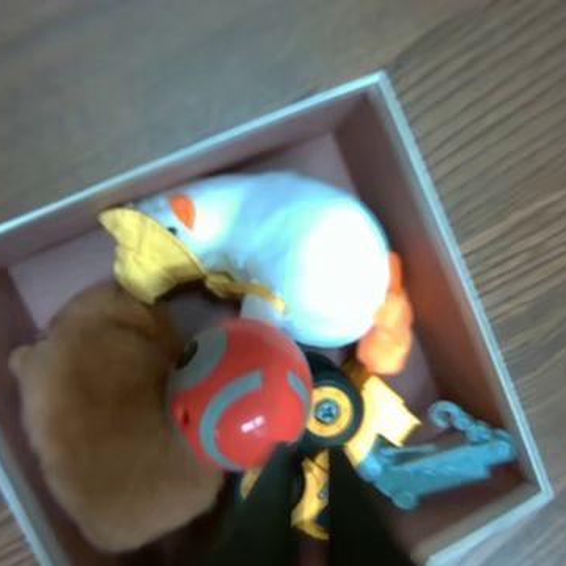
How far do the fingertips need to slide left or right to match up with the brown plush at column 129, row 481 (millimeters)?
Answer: 70 millimeters left
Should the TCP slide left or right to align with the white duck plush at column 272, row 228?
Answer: left
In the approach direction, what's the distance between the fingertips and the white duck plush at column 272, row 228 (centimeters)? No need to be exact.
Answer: roughly 14 centimeters
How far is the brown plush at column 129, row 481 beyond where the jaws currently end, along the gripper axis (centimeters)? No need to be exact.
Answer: roughly 7 centimeters
